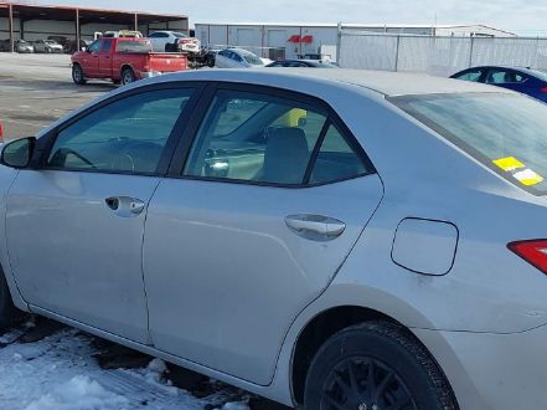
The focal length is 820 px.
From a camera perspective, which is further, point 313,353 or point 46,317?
point 46,317

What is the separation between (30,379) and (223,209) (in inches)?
58.8

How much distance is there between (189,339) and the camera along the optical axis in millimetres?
3603

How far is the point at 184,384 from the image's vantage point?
4.09 meters

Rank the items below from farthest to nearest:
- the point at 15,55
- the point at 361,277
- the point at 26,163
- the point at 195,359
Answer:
the point at 15,55
the point at 26,163
the point at 195,359
the point at 361,277

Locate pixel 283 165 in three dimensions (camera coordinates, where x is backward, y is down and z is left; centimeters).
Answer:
(-335, -16, -4)

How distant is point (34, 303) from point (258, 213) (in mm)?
1813

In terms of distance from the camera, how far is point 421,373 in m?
2.73

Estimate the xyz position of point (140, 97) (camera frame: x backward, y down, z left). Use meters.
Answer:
(-4.08, -0.52, 0.64)

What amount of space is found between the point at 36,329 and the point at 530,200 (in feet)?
10.6

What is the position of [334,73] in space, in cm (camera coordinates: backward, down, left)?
(-370, -59, -28)

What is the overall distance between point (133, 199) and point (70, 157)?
686 mm

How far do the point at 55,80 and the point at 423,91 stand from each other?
3109 centimetres

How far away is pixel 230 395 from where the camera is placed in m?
3.96

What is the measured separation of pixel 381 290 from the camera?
2801 millimetres

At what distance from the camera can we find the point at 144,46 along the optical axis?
29182mm

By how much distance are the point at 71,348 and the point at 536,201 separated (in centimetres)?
288

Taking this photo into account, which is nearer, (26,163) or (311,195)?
(311,195)

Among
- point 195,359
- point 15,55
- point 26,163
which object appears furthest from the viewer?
point 15,55

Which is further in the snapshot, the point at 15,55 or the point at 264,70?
the point at 15,55

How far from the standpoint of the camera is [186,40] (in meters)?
41.1

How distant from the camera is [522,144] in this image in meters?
3.20

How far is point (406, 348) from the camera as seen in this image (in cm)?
277
